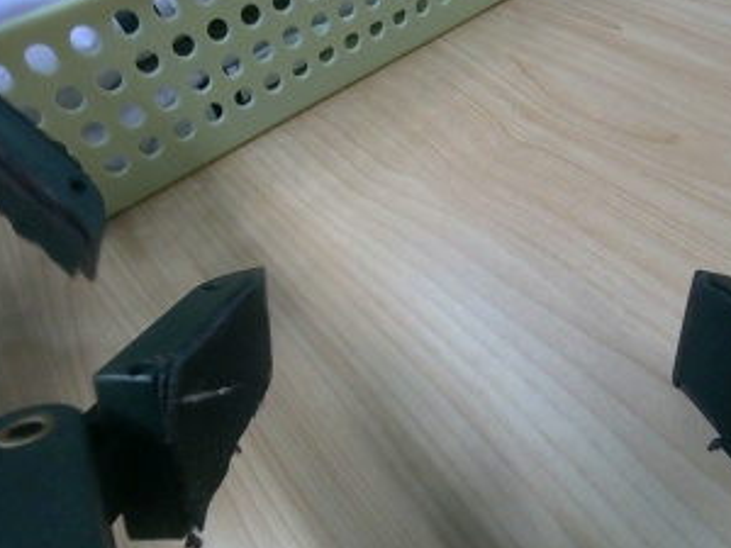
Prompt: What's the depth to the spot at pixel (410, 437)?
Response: 15.5 centimetres

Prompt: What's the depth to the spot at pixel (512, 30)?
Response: 28.2 centimetres

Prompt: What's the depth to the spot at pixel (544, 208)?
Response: 20.0 centimetres

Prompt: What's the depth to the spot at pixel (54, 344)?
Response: 20.0 centimetres

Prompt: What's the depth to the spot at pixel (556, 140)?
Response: 22.3 centimetres

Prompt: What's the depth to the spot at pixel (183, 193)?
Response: 24.1 centimetres

